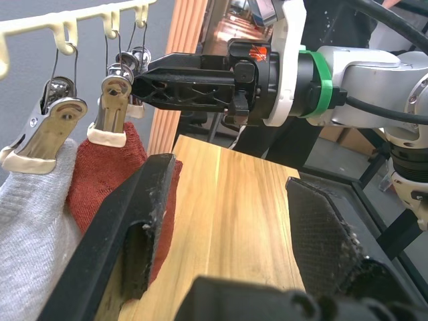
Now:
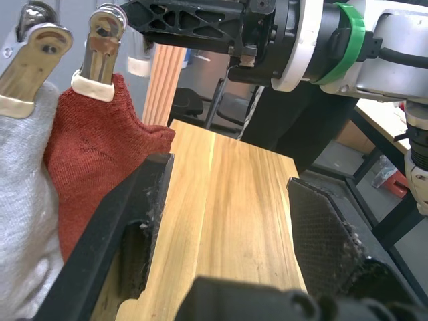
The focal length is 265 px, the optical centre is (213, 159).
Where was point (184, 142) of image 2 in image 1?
[190, 157]
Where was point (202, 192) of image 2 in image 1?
[209, 208]
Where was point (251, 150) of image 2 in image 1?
[256, 162]
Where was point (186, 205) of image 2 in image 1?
[194, 221]
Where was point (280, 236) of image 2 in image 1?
[287, 249]
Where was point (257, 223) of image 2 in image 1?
[263, 236]
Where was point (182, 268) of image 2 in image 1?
hidden
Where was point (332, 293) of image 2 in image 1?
on the gripper
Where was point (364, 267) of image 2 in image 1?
on the gripper
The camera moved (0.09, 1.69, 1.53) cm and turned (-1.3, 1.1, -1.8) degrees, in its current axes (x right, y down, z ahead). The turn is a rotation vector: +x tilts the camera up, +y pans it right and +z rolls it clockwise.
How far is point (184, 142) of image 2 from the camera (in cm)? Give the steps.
Same point in image 1: (190, 157)
Lens distortion: small
Corrected for the turn = (190, 157) rotated by (1.3, -1.1, 1.8) degrees = (185, 150)
Disparity in y = 150 - 142 = 8 px, too small to triangulate
Estimated depth ≈ 54.2 cm
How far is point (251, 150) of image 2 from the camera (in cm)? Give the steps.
Same point in image 1: (256, 162)
Lens distortion: small
Corrected for the turn = (256, 162) rotated by (1.3, -1.1, 1.8) degrees = (251, 157)
Disparity in y = 157 - 150 = 7 px, too small to triangulate
Estimated depth ≈ 54.3 cm
